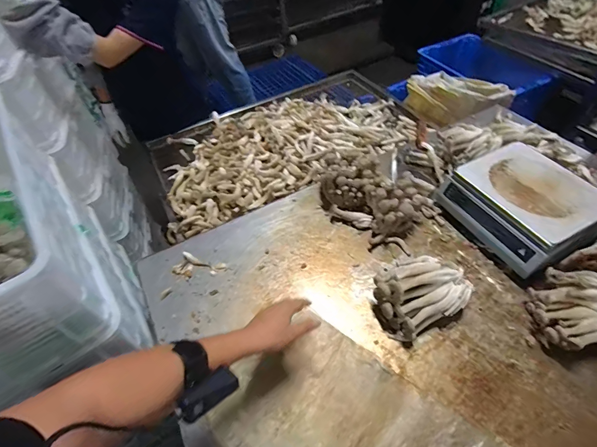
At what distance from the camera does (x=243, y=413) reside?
1.853 ft

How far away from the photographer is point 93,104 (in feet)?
4.040

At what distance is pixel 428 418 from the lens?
54.6cm

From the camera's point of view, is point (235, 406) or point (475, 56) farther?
point (475, 56)

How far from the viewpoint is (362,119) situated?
4.141 ft

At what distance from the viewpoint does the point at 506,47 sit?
1786mm

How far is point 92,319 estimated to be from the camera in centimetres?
51.1

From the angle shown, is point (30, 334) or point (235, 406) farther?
point (235, 406)

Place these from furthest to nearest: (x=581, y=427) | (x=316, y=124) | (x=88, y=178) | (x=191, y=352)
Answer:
(x=316, y=124)
(x=88, y=178)
(x=581, y=427)
(x=191, y=352)

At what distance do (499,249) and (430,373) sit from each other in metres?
0.302

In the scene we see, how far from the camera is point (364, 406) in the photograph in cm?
55.8

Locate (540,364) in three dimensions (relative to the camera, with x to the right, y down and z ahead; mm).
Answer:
(423, 248, 592)

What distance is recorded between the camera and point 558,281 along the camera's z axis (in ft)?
2.111

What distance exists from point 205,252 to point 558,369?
2.381 ft

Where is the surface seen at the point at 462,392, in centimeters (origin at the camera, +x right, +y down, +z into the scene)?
(27.7, 28.7, 57.2)

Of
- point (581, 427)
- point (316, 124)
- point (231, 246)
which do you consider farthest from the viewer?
point (316, 124)

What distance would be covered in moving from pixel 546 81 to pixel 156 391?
1961mm

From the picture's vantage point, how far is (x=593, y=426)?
532 mm

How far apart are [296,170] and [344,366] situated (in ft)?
2.010

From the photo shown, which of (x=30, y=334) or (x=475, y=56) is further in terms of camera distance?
(x=475, y=56)

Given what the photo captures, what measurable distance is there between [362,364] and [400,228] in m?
0.326

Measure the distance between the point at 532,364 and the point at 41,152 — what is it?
114.6 cm

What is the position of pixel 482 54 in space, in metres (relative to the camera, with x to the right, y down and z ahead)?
(1.014, -0.930, 1.861)
